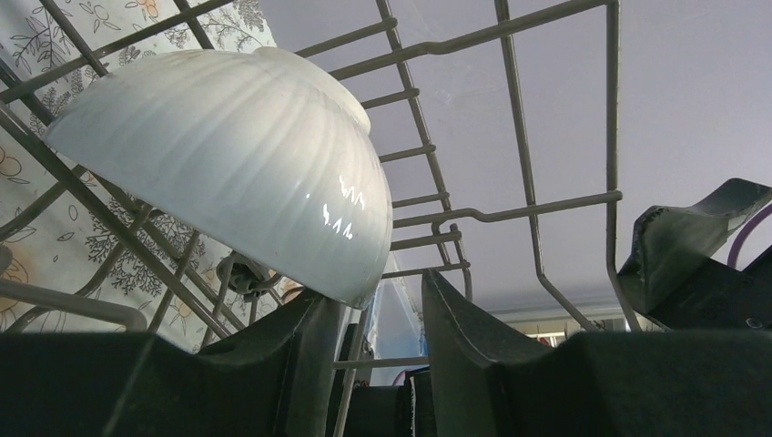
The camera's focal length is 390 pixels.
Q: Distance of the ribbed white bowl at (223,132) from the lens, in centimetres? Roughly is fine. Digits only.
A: 9
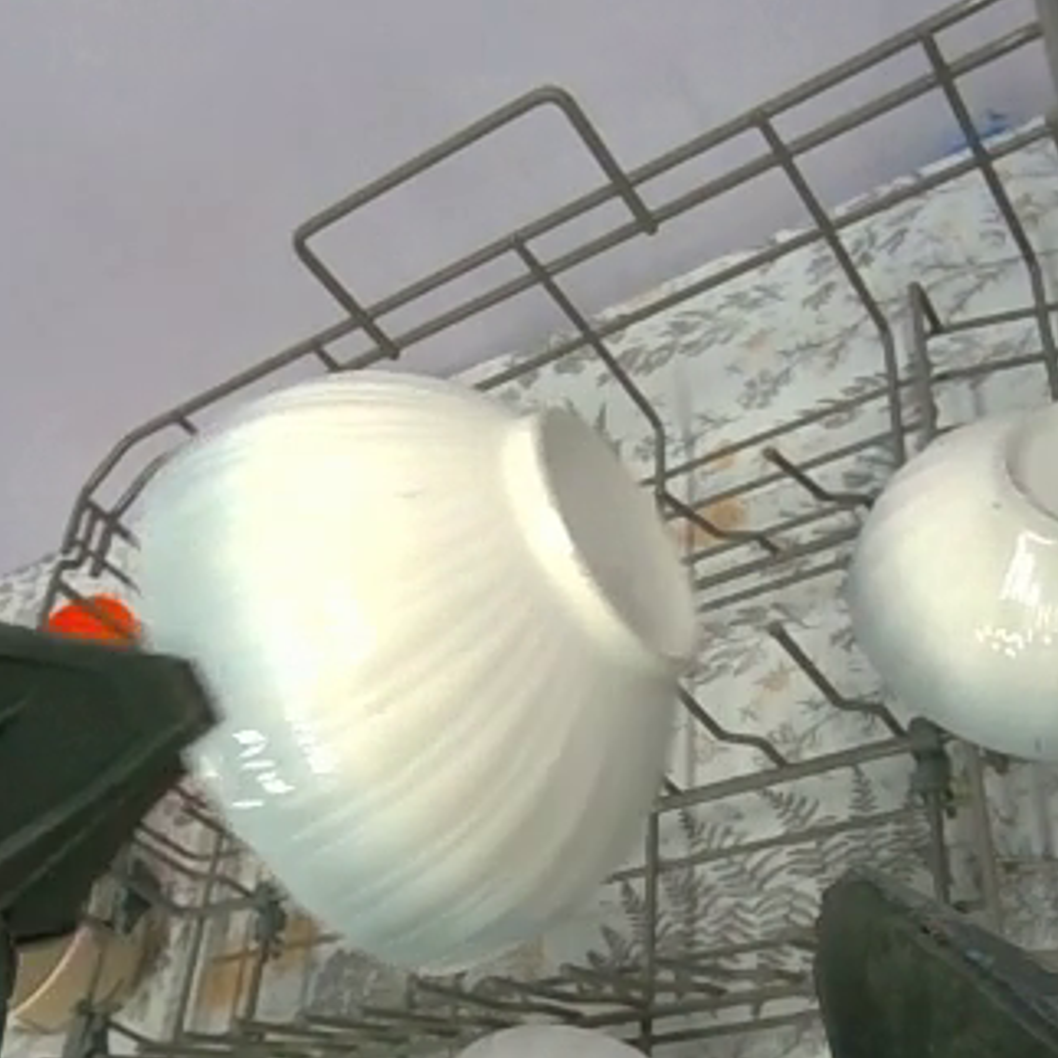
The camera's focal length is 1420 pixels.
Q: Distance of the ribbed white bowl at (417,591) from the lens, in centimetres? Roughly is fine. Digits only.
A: 22
